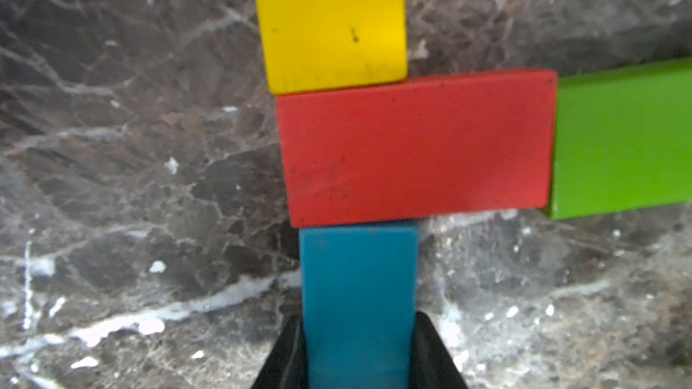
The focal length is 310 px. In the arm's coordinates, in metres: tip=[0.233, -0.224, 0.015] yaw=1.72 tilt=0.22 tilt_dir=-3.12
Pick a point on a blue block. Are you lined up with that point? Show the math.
Blue block: pixel (359, 280)
Going straight down, the gripper lands at: (353, 327)
Gap right in the image ≈ 0.001 m
Gap up in the image ≈ 0.025 m
Image right, in the arm's axes = (cos(yaw), sin(yaw)) = (cos(1.72), sin(1.72)) = (-0.149, 0.989)
Image up, in the arm's axes = (-sin(yaw), cos(yaw)) = (-0.989, -0.149)
Move = gap right × image right + gap up × image up = 0.001 × (-0.149, 0.989) + 0.025 × (-0.989, -0.149) = (-0.025, -0.003) m
Goal = tip + move = (0.233, -0.224) + (-0.025, -0.003) = (0.208, -0.227) m
Distance to move = √((-0.025)² + (-0.003)²) = 0.025 m
Lined up (within 0.02 m)? 0.025 ≥ 0.02, so no
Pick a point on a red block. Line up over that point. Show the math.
Red block: pixel (416, 147)
Going straight down, the gripper lands at: (353, 327)
Gap right in the image ≈ 0.013 m
Gap up in the image ≈ 0.056 m
Image right, in the arm's axes = (cos(yaw), sin(yaw)) = (cos(1.72), sin(1.72)) = (-0.149, 0.989)
Image up, in the arm's axes = (-sin(yaw), cos(yaw)) = (-0.989, -0.149)
Move = gap right × image right + gap up × image up = 0.013 × (-0.149, 0.989) + 0.056 × (-0.989, -0.149) = (-0.057, 0.005) m
Goal = tip + move = (0.233, -0.224) + (-0.057, 0.005) = (0.176, -0.219) m
Distance to move = √((-0.057)² + 0.005²) = 0.057 m
Lined up before the move (within 0.02 m)? 0.057 ≥ 0.02, so no
